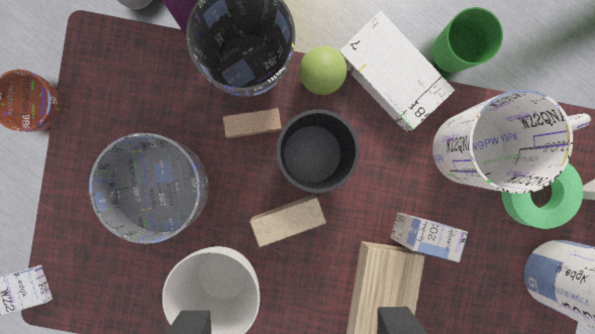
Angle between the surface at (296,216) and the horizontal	0 deg
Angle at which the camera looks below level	87 deg
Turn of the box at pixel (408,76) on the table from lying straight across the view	46 deg
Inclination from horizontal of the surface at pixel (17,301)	0 deg
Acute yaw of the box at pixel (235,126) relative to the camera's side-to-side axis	8 deg
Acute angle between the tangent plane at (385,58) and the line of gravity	90 deg
